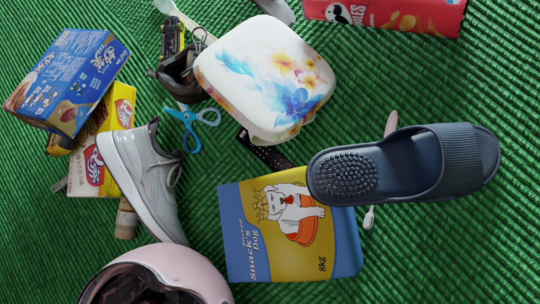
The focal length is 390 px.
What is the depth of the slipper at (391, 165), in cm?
47.7
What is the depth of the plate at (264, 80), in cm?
58.9
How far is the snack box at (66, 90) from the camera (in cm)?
74.1
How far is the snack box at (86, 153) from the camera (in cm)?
78.0
